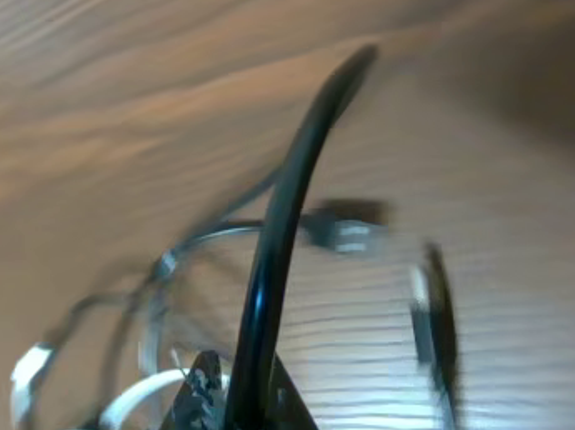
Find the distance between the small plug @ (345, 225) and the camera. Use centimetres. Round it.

about 20 centimetres

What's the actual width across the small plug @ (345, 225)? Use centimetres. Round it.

about 2 centimetres

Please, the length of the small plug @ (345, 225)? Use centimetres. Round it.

about 3 centimetres

